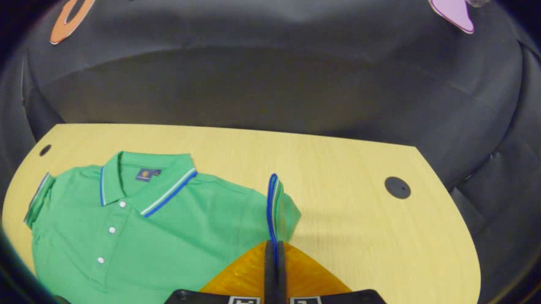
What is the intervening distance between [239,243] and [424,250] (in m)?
0.260

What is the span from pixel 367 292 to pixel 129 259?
0.776ft

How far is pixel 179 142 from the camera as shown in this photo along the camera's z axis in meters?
0.351

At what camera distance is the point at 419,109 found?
0.326 metres

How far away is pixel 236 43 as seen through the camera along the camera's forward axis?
26.6 centimetres

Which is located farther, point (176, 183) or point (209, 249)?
point (176, 183)

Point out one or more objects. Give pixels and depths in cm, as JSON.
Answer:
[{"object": "tabletop", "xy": [397, 187], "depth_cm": 28.5}, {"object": "shirt", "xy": [158, 227], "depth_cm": 19.6}, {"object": "table", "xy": [372, 227], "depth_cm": 21.9}]

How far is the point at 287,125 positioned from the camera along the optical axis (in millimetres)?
397

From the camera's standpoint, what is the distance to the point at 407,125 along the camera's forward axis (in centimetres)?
36.5

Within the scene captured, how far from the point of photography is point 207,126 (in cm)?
40.1

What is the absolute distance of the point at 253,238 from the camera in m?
0.205

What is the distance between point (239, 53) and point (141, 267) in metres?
0.367

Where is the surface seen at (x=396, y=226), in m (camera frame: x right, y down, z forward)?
(0.180, 0.120, 0.217)

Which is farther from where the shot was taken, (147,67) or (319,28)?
(147,67)

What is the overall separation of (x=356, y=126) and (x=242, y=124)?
0.243 meters

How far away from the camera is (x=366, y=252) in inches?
7.38

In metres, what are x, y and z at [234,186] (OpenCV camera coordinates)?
(-0.052, 0.055, 0.272)

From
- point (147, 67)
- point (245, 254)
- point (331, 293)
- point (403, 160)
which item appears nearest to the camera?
point (331, 293)
